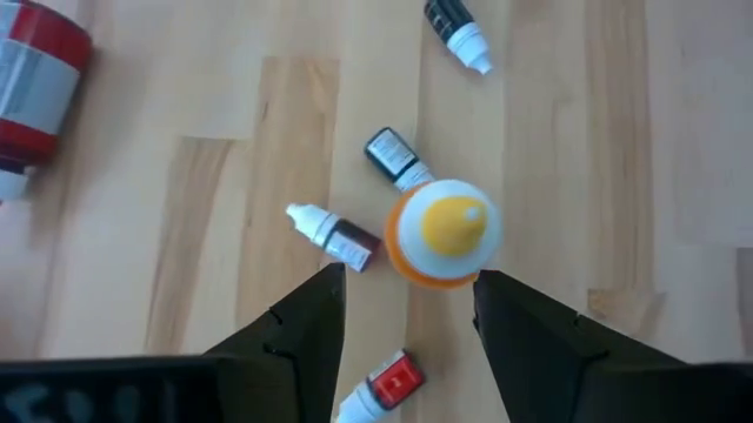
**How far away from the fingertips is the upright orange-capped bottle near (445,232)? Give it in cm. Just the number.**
2.2

